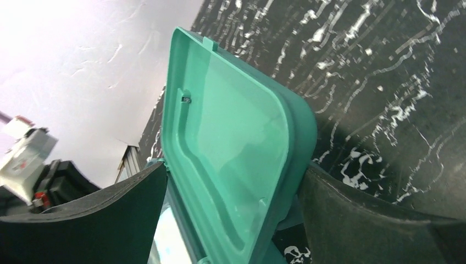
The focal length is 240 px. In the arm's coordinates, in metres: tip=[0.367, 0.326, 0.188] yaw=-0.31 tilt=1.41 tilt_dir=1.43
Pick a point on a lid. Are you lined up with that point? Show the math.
Lid: at (240, 128)
Spot straight below the gripper: (262, 174)
Offset right in the image ~ -0.016 m
Offset up in the image ~ 0.040 m
Image right, in the arm's axes = (cos(yaw), sin(yaw)) = (cos(-0.31), sin(-0.31)) = (0.952, -0.305)
Image up, in the arm's axes = (-sin(yaw), cos(yaw)) = (0.305, 0.952)
Move = offset right * image right + offset up * image up = -0.016 * (0.952, -0.305) + 0.040 * (0.305, 0.952) = (-0.003, 0.043) m
Target = tip + move = (0.367, 0.326) + (-0.003, 0.043) = (0.364, 0.369) m
Length of the move = sqrt((-0.003)**2 + 0.043**2) = 0.043 m
Lined up (within 0.02 m)? 0.043 >= 0.02, so no
